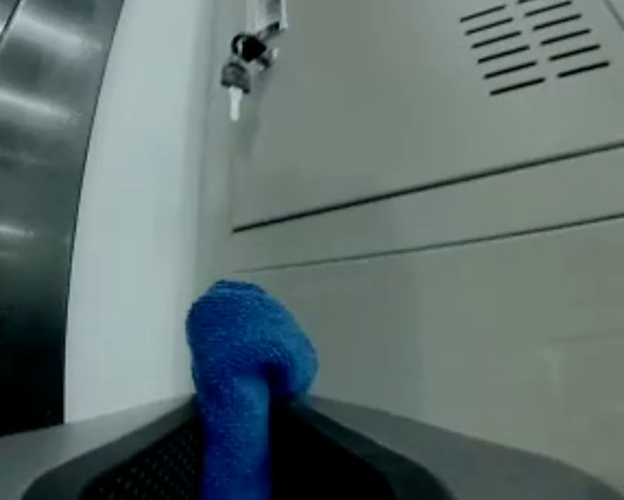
1. Which one's further back, the spot at (376, 356) or the spot at (103, 315)?
The spot at (103, 315).
2. How far are the spot at (513, 101) and the spot at (376, 356) from each other? I need it in meters.
0.144 metres.
3. Please report the distance between the lens and the spot at (507, 322). I need it in meters.
0.137 metres.
4. Given the spot at (195, 215) and the spot at (513, 101), return the one closer to the camera.
The spot at (513, 101).
